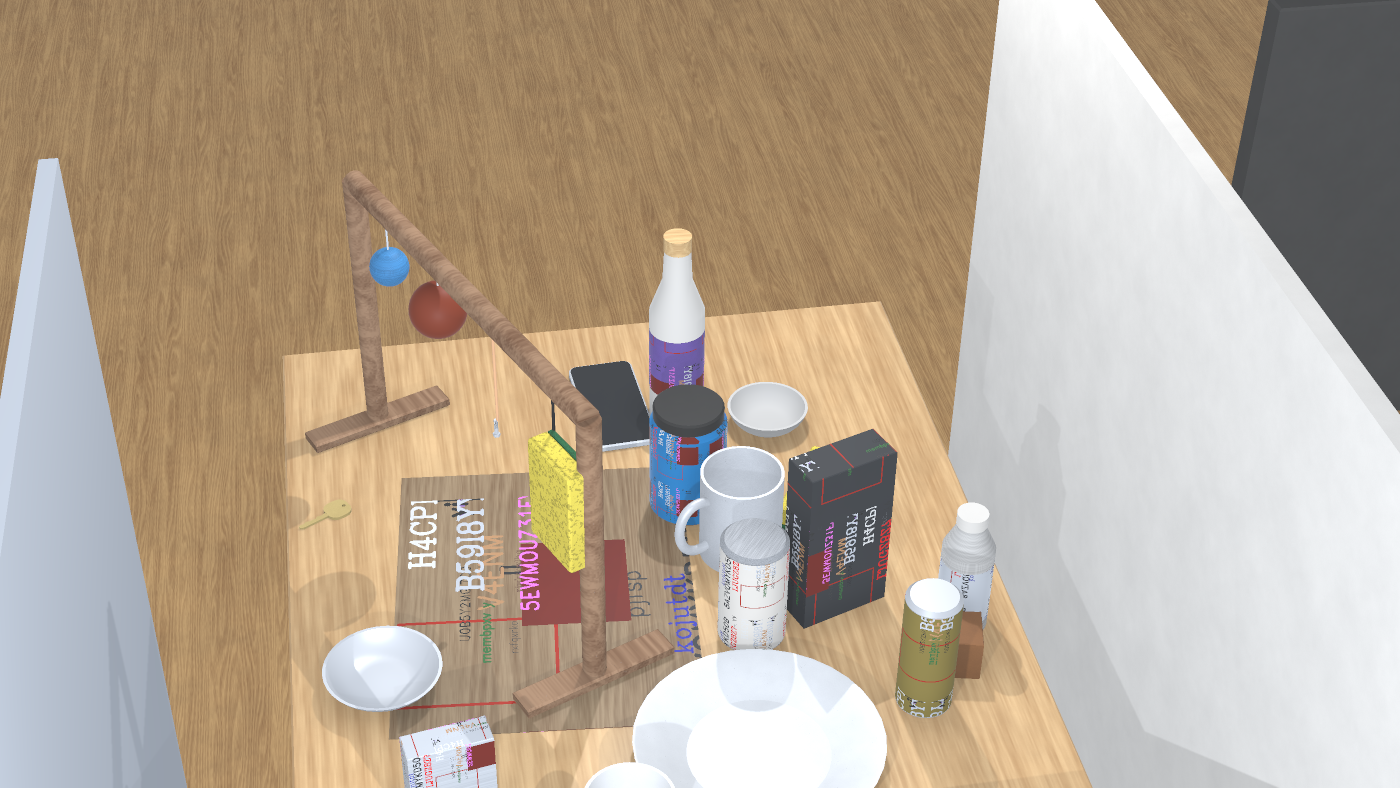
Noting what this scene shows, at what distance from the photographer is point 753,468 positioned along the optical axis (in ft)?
6.732

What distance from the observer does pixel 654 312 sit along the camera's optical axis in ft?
7.057

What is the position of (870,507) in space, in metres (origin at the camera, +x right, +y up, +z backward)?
(0.162, -0.108, -1.925)

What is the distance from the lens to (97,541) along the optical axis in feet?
7.069

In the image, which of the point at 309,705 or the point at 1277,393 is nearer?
the point at 1277,393

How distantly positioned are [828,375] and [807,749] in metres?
0.579

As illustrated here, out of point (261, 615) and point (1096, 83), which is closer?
point (1096, 83)

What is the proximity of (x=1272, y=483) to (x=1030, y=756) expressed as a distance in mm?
367

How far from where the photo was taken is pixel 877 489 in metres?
1.916

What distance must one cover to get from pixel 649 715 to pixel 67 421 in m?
0.671

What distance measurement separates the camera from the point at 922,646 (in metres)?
1.825

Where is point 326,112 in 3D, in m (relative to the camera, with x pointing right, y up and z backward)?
(-0.849, 0.640, -4.606)

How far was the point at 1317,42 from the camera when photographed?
324.3 cm

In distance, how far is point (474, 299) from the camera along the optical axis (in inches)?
73.01

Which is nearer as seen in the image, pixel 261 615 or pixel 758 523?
pixel 758 523

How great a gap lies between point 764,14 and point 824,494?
3.311 metres

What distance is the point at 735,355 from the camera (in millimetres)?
2335
